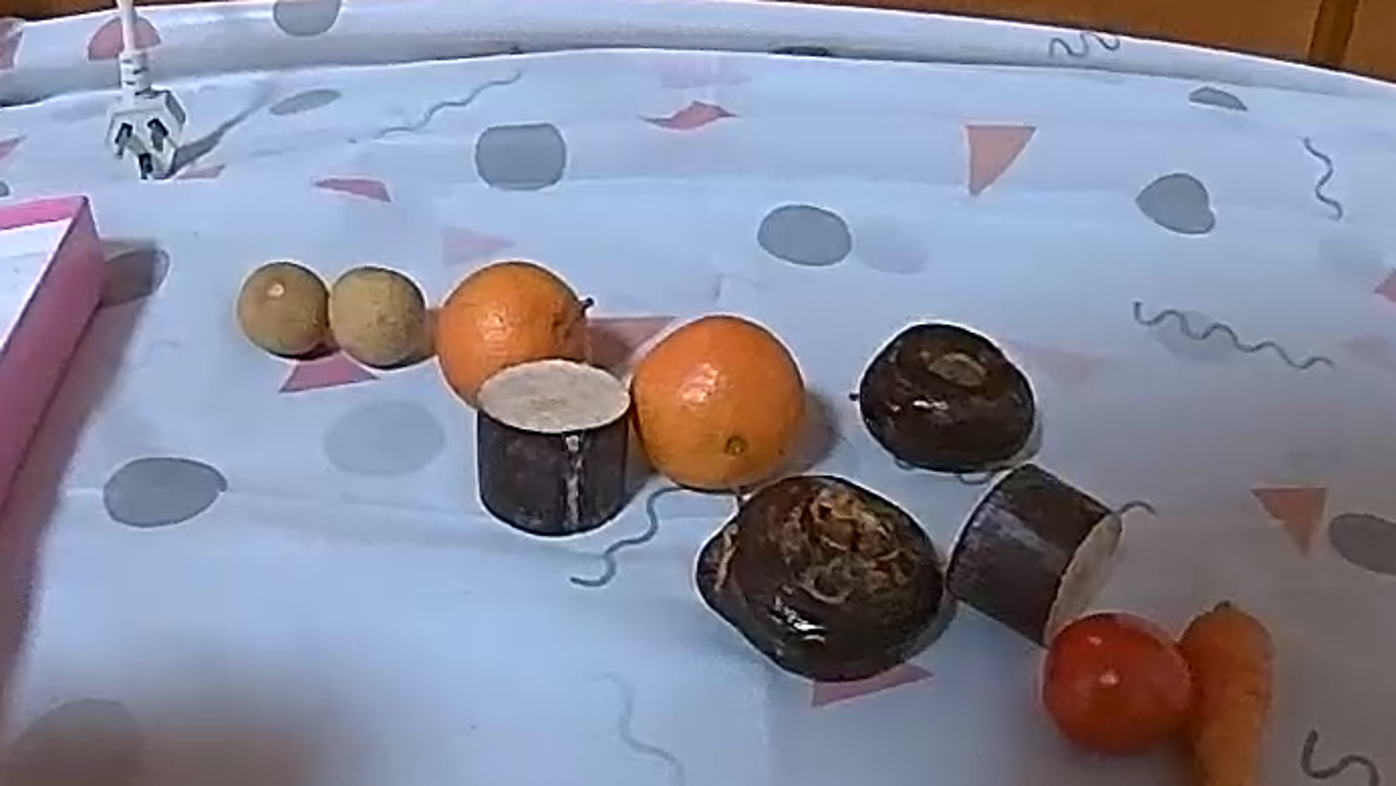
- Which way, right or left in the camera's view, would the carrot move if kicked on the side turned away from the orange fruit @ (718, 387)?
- left
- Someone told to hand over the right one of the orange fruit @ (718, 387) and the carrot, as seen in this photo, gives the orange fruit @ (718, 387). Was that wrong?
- yes
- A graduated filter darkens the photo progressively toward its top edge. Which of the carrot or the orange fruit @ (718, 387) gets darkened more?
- the orange fruit
